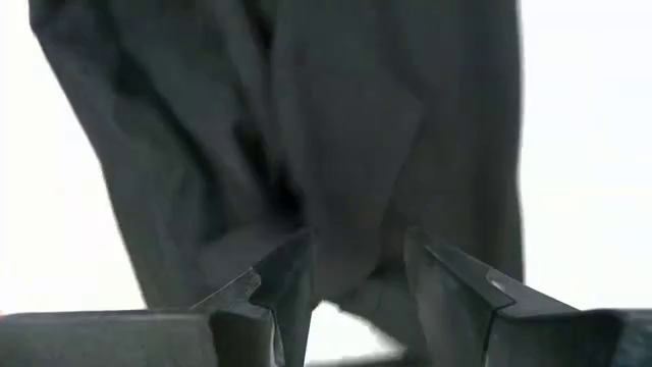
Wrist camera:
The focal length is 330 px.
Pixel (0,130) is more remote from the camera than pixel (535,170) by 1.3 in.
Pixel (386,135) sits 7.8 in from the camera.
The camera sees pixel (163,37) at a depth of 8.0 in.
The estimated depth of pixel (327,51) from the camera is 7.5 in.
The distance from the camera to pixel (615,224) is 8.2 in.
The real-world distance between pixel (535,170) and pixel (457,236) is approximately 2.5 in.
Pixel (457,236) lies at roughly 8.4 in from the camera.
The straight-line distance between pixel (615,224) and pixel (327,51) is 8.3 in.
